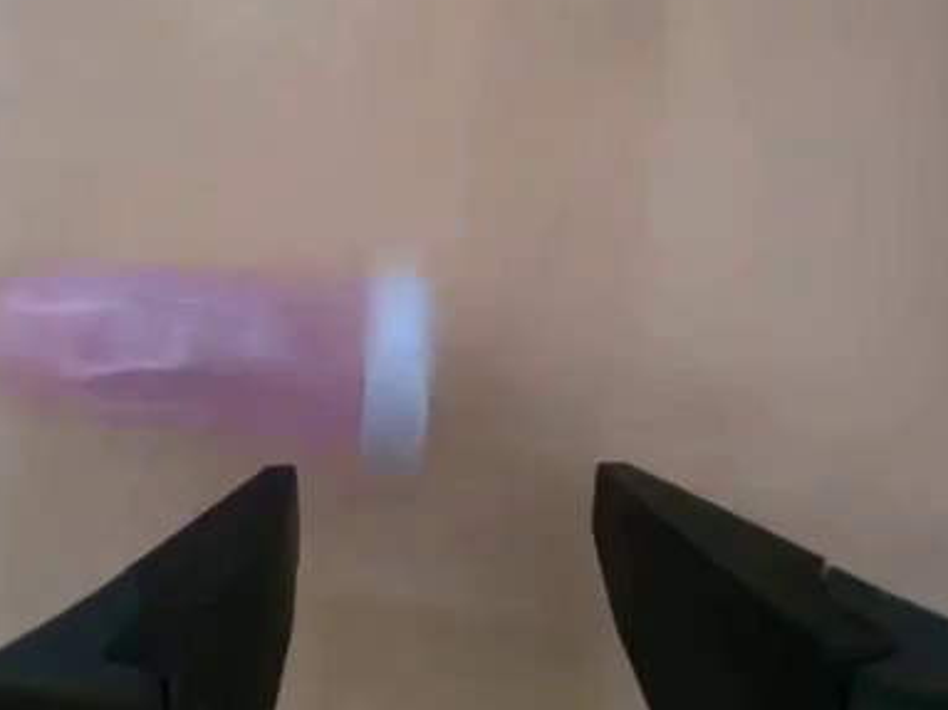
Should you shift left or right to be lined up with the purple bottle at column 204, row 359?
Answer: Left.
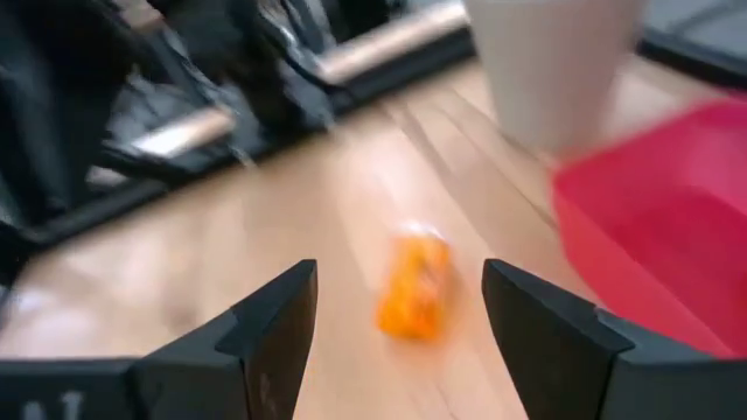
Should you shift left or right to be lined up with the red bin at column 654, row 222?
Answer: Right.
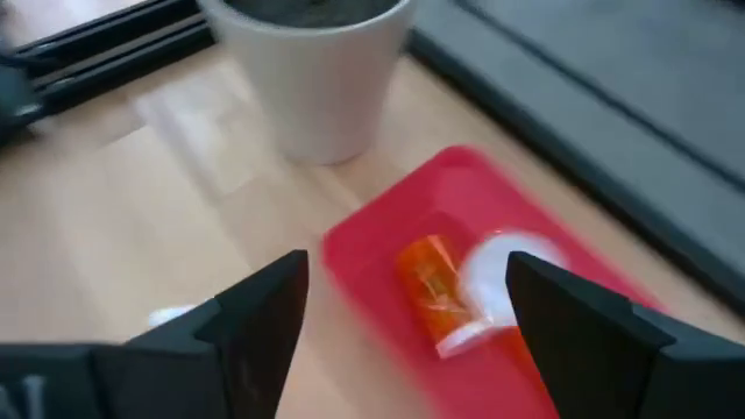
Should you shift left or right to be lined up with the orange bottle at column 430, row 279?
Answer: Right.
